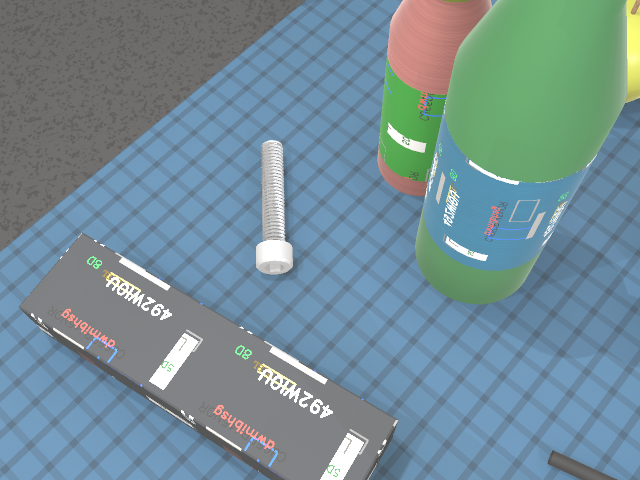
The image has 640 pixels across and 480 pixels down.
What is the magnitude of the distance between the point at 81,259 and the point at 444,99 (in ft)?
0.595

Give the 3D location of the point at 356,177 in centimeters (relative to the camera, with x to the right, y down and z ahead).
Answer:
(2.0, -3.4, 39.9)

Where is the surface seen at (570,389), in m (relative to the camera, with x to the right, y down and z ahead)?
(0.118, 0.070, 0.343)

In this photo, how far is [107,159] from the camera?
1173 mm

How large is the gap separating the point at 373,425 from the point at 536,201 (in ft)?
0.369

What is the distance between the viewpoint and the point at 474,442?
0.332 m

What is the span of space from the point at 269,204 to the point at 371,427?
5.11 inches

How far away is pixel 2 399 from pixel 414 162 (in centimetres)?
23.0

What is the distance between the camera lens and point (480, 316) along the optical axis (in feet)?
1.182

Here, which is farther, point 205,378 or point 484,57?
point 205,378

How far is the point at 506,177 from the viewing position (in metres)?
0.261

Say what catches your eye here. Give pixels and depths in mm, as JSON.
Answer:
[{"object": "bolt", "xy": [273, 214], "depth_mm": 372}]

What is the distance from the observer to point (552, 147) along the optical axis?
24.1 centimetres

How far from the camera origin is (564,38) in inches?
8.45

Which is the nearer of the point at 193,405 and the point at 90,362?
the point at 193,405

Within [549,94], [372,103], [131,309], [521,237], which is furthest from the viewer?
[372,103]

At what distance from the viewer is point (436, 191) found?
12.11 inches

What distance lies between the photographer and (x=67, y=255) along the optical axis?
34.0 centimetres
